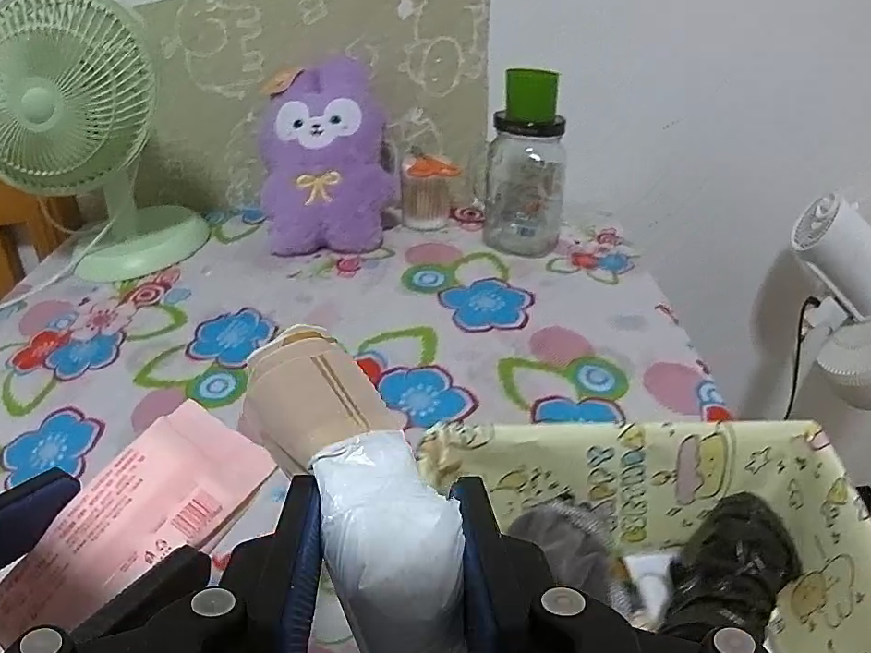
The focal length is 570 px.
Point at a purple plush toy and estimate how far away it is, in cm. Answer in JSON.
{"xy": [325, 171], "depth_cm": 55.4}
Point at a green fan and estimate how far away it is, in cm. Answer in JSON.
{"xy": [57, 115], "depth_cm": 42.2}
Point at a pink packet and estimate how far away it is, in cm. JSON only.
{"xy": [149, 512], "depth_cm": 13.5}
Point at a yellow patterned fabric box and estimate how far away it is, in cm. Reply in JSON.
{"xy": [852, 549], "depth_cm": 16.9}
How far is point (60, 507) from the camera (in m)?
0.134
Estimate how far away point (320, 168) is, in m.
0.554
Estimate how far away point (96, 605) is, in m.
0.118
